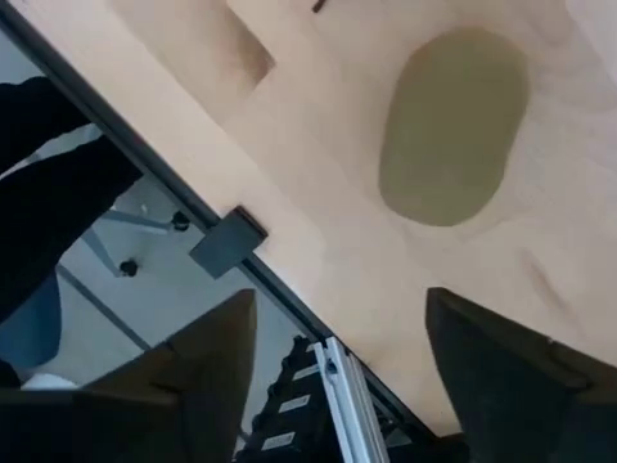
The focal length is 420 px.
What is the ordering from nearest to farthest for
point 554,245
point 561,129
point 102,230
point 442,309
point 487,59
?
point 442,309 < point 487,59 < point 561,129 < point 554,245 < point 102,230

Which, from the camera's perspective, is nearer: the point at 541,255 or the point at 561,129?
the point at 561,129

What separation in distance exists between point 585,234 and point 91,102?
0.829 feet

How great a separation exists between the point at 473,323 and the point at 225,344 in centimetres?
4.9

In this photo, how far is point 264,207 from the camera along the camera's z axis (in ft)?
0.74

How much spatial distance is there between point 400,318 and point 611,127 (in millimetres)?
135

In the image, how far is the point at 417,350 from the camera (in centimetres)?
24.7

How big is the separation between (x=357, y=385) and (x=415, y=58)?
7.72 inches

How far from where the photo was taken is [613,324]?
19.6cm

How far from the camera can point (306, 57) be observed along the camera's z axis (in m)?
0.17

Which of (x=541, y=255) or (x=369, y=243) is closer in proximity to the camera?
(x=541, y=255)

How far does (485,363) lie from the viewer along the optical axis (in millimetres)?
78

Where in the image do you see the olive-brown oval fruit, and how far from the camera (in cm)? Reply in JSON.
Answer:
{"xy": [451, 126], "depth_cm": 13.2}

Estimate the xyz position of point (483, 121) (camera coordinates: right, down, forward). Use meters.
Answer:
(0.054, -0.034, 0.129)

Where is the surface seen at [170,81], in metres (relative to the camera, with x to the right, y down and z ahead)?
(-0.068, -0.074, 0.203)

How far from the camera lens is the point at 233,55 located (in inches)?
7.28

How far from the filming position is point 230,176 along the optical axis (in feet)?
0.73

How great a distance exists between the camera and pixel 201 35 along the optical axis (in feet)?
0.61
